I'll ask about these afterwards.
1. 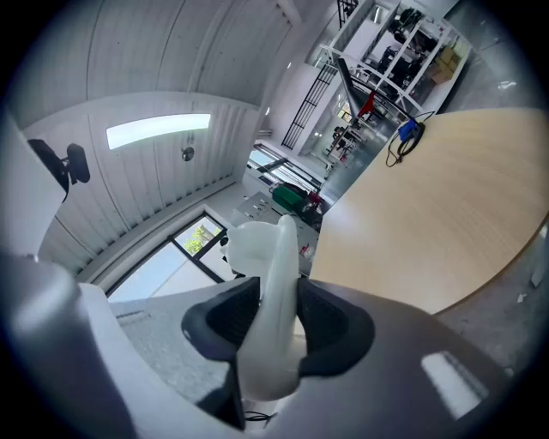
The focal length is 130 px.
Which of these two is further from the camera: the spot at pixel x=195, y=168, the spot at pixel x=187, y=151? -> spot at pixel x=195, y=168
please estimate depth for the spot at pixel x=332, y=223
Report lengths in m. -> 0.84
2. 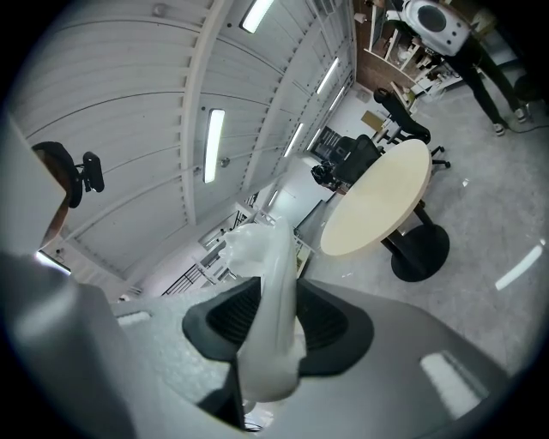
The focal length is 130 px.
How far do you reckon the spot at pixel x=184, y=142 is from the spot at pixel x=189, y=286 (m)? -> 6.70
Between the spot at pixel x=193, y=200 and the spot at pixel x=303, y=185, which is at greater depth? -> spot at pixel x=303, y=185
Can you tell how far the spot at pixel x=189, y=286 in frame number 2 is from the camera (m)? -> 5.14
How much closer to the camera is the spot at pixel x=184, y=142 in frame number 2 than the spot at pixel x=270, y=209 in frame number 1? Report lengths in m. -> 1.21
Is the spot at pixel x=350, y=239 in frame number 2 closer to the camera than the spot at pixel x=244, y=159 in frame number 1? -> yes
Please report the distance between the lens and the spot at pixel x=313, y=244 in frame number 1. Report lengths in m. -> 2.30
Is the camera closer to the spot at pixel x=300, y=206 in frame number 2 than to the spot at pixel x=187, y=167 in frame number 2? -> no
